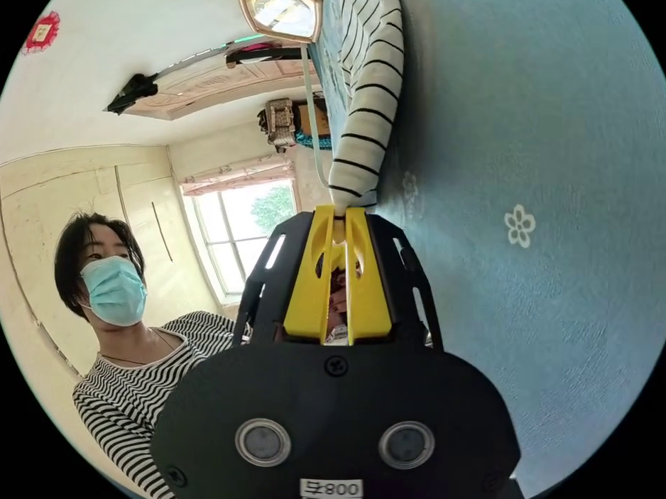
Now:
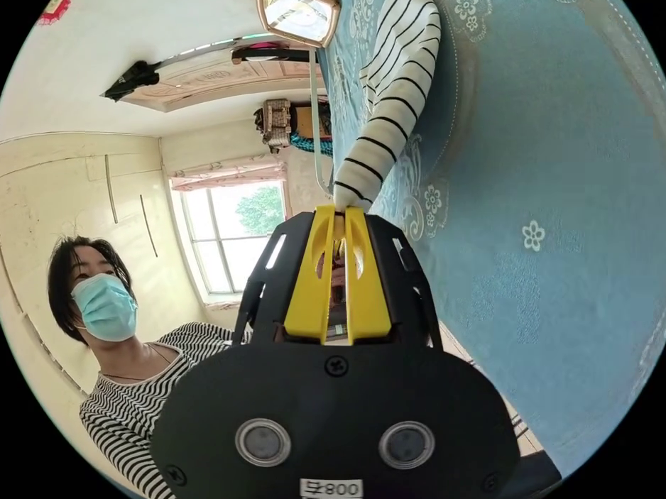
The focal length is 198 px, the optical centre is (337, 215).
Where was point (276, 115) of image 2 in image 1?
[279, 115]
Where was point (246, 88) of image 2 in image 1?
[247, 90]
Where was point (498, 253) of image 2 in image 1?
[476, 250]
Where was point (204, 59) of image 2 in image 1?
[200, 66]
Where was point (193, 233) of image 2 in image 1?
[207, 236]
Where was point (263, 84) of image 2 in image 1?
[263, 85]
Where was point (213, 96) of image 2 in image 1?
[215, 101]
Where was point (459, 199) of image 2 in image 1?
[432, 184]
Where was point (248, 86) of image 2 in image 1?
[248, 89]
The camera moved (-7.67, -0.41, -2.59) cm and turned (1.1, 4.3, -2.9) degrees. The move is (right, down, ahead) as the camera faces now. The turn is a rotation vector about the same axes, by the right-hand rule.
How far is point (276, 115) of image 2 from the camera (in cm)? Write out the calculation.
Same point in image 1: (279, 115)
Lens distortion: too large to triangulate
Estimated depth ≈ 259.4 cm
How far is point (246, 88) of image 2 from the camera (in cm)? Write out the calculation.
Same point in image 1: (247, 90)
Lens distortion: too large to triangulate
Estimated depth ≈ 212.5 cm
